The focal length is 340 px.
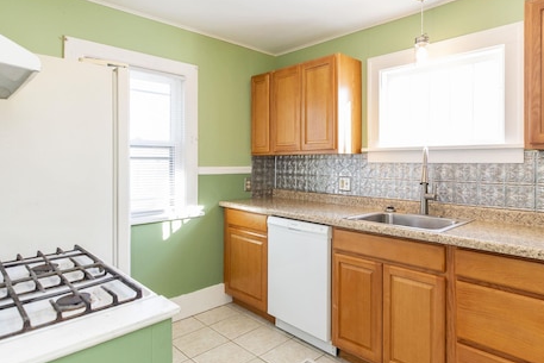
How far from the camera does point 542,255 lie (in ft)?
4.21

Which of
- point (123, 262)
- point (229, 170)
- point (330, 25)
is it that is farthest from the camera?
point (229, 170)

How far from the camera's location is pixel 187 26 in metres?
2.92

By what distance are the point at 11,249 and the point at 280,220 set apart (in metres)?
1.48

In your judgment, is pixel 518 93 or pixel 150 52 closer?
pixel 518 93

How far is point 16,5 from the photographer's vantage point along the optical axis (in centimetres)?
224

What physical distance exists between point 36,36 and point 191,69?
103 cm

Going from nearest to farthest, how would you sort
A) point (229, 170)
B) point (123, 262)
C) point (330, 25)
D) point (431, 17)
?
point (123, 262)
point (431, 17)
point (330, 25)
point (229, 170)

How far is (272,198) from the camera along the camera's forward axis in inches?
136

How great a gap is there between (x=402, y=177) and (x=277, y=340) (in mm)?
1504

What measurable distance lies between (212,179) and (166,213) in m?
0.48

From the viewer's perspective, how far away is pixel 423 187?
2199 mm

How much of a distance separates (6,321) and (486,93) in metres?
2.48

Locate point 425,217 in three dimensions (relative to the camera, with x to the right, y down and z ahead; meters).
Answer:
(1.03, 0.24, 2.16)

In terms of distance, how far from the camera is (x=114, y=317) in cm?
90

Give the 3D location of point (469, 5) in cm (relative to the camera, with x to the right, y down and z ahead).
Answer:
(130, -116, 204)

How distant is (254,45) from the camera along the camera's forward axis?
10.9 ft

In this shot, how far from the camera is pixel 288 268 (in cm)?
247

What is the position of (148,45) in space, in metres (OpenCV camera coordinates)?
(-0.95, -1.07, 2.75)

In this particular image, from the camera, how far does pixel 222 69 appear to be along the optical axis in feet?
10.4

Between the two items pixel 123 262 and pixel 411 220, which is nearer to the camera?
pixel 123 262

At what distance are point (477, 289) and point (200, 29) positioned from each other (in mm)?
2811

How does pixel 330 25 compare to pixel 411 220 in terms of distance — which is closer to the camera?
pixel 411 220
